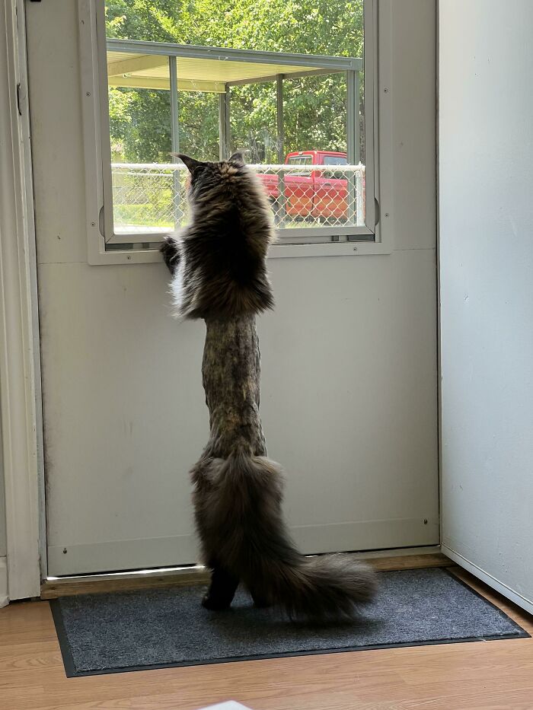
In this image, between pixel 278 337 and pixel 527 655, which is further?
pixel 278 337

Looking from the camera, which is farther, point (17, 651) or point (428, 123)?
point (428, 123)

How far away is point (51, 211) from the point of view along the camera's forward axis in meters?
2.46

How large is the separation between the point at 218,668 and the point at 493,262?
132 centimetres

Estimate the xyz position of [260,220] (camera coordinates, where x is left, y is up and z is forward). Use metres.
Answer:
(0.02, 0.36, 2.21)

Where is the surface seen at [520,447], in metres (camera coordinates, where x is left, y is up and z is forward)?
(-0.69, -0.25, 2.21)

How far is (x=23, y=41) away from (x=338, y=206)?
108cm

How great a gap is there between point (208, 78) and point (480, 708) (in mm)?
1930

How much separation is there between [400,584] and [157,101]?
1.66 meters

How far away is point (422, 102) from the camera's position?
2.68 metres

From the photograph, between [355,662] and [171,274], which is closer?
[355,662]

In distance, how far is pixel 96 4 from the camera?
7.99 ft

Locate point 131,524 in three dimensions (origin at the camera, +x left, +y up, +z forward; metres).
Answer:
(0.43, -0.54, 2.59)

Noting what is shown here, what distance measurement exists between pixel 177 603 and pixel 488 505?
3.12 ft

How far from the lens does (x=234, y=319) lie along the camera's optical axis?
2197mm

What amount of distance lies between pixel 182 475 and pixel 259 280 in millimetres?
765

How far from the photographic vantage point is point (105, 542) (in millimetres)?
2576

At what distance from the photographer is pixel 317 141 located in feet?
8.77

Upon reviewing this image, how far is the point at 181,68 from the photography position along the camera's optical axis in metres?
2.54

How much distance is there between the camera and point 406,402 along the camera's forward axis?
9.05 feet

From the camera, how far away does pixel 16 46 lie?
7.59 feet
